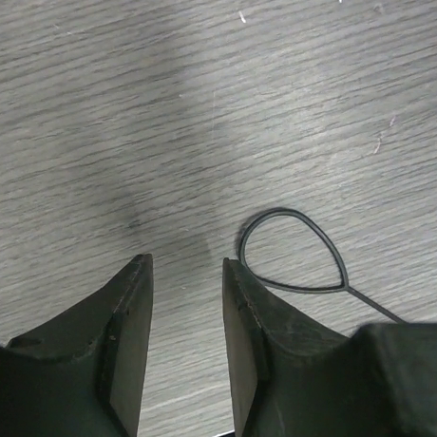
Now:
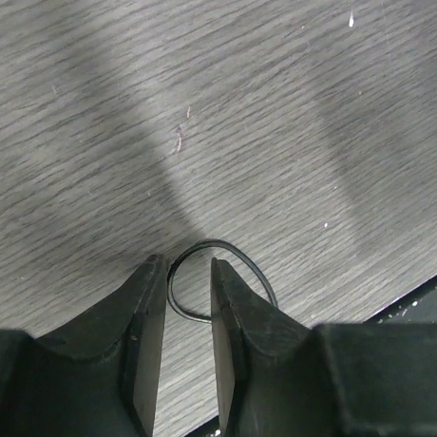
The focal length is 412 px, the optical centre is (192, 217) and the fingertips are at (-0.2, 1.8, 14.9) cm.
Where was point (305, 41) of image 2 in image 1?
out of view
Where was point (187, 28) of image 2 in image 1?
[412, 48]
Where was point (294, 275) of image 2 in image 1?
out of view
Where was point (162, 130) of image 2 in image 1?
[367, 133]
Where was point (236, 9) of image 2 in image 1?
out of view
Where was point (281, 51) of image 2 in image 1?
out of view
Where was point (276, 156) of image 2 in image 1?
out of view
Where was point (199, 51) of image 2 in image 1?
[415, 70]
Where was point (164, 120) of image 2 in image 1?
[371, 124]
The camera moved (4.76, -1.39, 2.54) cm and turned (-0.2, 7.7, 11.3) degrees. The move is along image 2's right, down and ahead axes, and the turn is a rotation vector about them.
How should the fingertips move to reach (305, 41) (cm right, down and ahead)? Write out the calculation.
Match in image 1: out of view, so can't triangulate
Depth ~ 14.5 cm
Right of the camera = (x - centre x) * depth / focal length = (305 - 192) * 14.5 / 412 = 4.0 cm
Down from the camera = (y - centre y) * depth / focal length = (41 - 217) * 14.5 / 412 = -6.2 cm
Offset = (right, down, depth) - fingertips = (4.0, -6.2, 14.5) - (-0.2, 1.8, 14.9) = (4.2, -8.0, -0.4) cm
Would closing now pinch that exact spot? no
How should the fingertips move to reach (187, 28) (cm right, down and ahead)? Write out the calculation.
Match in image 1: (412, 48)
Lens distortion: small
With the camera's turn undone = (412, 48) rotated by (0.2, -7.7, -11.3) degrees = (311, 23)
Parallax in x = 311 - 187 = 124 px
Pixels from centre = 311 - 192 = 119 px
Depth = (focal length * move right - pixels from centre * move ahead) / parallax = (412 * 4.76 - 119 * 2.54) / 124 = (1961.12 - 302.26) / 124 = 1658.86 / 124 = 13.4 cm
Right of the camera = (x - centre x) * depth / focal length = (187 - 192) * 13.4 / 412 = -0.2 cm
Down from the camera = (y - centre y) * depth / focal length = (28 - 217) * 13.4 / 412 = -6.1 cm
Offset = (right, down, depth) - fingertips = (-0.2, -6.1, 13.4) - (-0.2, 1.8, 14.9) = (0.0, -7.9, -1.5) cm
Would closing now pinch that exact spot? no
